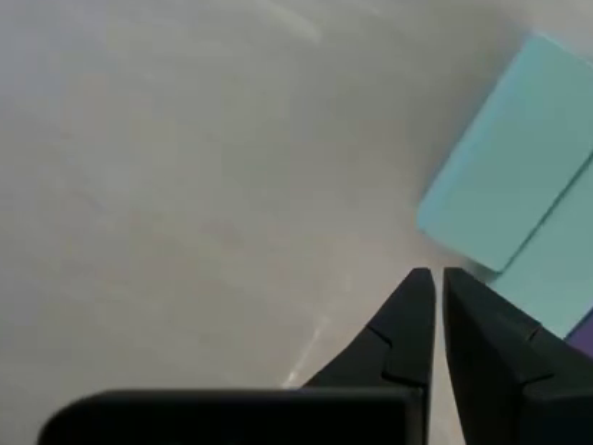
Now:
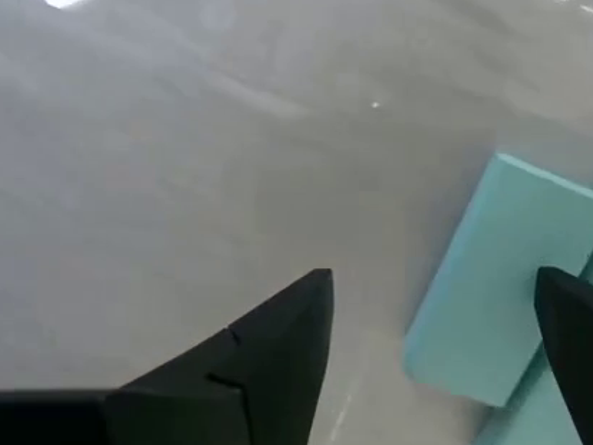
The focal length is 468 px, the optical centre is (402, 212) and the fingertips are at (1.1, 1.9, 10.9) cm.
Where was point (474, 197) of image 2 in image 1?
[507, 71]
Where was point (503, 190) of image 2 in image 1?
[535, 68]
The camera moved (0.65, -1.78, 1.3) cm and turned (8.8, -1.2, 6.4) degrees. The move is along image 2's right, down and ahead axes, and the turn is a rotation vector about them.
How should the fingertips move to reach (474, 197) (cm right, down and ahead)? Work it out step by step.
In image 1: (507, 71)
Lens distortion: small
Corrected for the turn = (507, 71) rotated by (-8.8, 1.2, -6.4) degrees = (501, 135)
Disparity in y = 135 - 197 = -62 px
Pixels from centre = 135 - 212 = -77 px
Depth = (focal length * move down - pixels from centre * move ahead) / disparity = (468 * (-1.78) - (-77) * 1.3) / (-62) = (-833.04 - (-100.1)) / (-62) = -732.94 / (-62) = 11.8 cm
Right of the camera = (x - centre x) * depth / focal length = (474 - 402) * 11.8 / 468 = 1.8 cm
Down from the camera = (y - centre y) * depth / focal length = (197 - 212) * 11.8 / 468 = -0.4 cm
From the fingertips = (right, down, depth) - fingertips = (1.8, -0.4, 11.8) - (1.1, 1.9, 10.9) = (0.7, -2.3, 0.9) cm
Between the fingers? no
